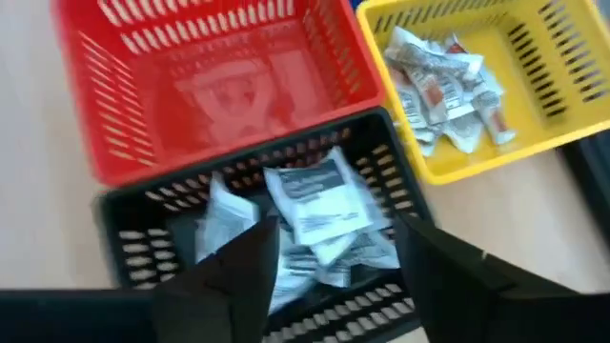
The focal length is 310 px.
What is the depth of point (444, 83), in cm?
21.1
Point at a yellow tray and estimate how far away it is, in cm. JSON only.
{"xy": [540, 38], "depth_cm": 22.0}
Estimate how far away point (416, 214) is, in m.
0.165
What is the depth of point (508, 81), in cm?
23.6
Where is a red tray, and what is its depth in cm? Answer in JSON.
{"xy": [208, 75], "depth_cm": 21.7}
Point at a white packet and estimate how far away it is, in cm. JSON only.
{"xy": [315, 191], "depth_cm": 18.0}
